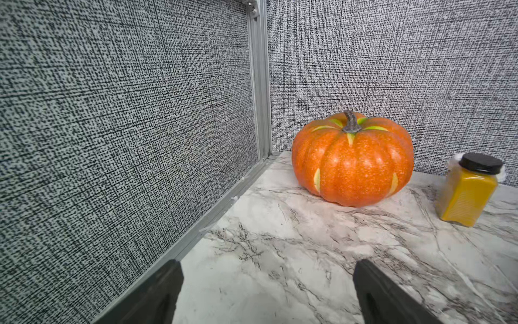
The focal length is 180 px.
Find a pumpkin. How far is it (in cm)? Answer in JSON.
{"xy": [353, 165], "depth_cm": 28.4}
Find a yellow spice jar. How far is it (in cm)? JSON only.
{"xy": [468, 193], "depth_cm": 27.2}
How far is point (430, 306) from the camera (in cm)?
20.6
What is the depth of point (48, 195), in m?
0.19
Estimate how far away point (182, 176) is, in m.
0.35
